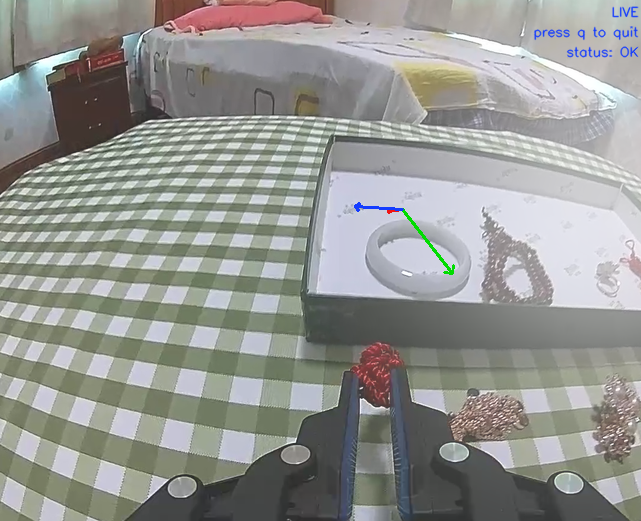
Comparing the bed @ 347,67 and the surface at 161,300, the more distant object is the bed @ 347,67.
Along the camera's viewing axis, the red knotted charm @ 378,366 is 117 millimetres out.
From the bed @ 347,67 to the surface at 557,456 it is 660 millimetres.
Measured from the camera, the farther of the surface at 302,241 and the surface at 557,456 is the surface at 302,241.
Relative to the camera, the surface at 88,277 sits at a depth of 225 millimetres.
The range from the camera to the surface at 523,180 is 329 millimetres.
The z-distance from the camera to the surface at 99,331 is 189 millimetres.
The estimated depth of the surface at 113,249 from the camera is 249 millimetres.
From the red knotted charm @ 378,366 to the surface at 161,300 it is 150 millimetres.
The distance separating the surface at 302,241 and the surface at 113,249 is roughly 145 millimetres.
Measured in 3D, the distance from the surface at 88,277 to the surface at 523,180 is 393 millimetres.
